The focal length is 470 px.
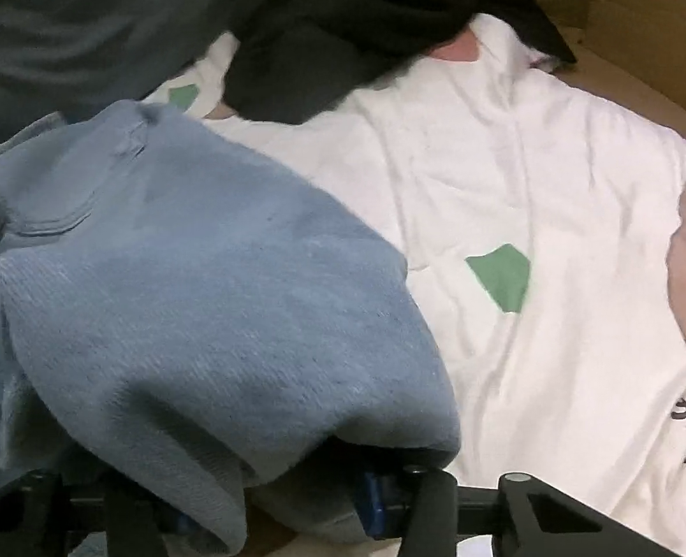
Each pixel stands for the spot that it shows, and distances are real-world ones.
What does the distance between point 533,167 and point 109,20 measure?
1.407ft

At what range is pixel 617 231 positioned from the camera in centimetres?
30.5

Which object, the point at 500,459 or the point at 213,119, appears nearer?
the point at 500,459

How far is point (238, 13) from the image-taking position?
450 millimetres

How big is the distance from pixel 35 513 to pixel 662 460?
0.28 metres

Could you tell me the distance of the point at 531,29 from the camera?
474 mm

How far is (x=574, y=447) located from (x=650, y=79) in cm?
51.1

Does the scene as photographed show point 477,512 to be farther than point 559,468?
No

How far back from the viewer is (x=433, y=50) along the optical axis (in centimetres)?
40.1

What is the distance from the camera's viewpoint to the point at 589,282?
0.28 m

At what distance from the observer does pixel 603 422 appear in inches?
8.83

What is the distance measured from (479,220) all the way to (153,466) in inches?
11.04

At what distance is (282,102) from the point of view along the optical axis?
412mm

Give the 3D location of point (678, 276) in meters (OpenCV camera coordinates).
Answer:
(0.239, -0.009, 0.276)

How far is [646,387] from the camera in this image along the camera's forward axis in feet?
0.76

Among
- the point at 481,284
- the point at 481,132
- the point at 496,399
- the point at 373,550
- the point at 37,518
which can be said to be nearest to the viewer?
the point at 37,518

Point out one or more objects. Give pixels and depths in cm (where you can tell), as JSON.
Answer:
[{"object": "cardboard box", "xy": [675, 16]}, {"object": "bedsheet", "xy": [547, 207], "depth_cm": 32.1}, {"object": "sweatshirt", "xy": [178, 309]}]

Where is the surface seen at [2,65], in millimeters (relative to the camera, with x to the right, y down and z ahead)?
(-328, -229, 352)
